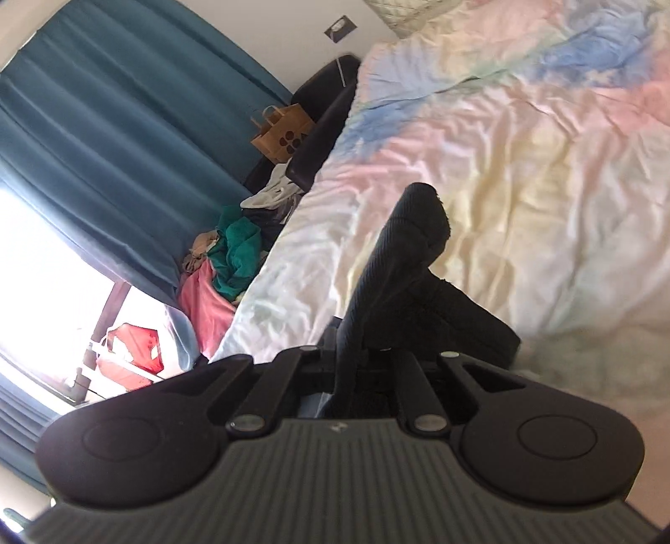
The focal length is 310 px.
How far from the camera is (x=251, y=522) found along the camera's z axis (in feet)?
0.106

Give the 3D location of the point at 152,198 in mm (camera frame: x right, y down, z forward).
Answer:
(-967, -316, 1363)

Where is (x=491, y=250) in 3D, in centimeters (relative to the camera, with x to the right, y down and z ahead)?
(17.0, -1.2, 33.0)

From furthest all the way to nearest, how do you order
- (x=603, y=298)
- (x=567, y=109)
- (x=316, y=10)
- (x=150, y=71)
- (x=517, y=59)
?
(x=150, y=71) > (x=316, y=10) > (x=517, y=59) > (x=567, y=109) > (x=603, y=298)

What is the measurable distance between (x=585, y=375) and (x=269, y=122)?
5.155ft

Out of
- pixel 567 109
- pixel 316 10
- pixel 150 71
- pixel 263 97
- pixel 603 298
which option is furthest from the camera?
pixel 263 97

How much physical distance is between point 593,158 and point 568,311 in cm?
18.4

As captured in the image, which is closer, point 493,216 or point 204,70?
point 493,216

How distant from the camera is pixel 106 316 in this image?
1379 mm

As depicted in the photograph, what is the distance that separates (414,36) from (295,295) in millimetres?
674

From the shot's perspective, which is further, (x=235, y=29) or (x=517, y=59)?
(x=235, y=29)

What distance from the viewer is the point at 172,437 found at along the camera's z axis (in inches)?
1.86

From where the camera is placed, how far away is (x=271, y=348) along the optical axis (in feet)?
1.687

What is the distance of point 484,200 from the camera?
0.369 m

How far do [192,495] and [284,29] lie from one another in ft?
5.868

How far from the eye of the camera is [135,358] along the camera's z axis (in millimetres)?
1104

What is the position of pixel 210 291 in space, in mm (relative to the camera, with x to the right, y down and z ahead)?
(-546, 126, 1216)

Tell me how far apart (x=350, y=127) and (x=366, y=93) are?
0.116 metres

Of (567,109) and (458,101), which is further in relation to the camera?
(458,101)

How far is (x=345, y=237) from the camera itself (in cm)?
54.4

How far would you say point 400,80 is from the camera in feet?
2.263

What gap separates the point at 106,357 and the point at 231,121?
1.402 meters

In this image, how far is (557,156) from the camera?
30.5cm
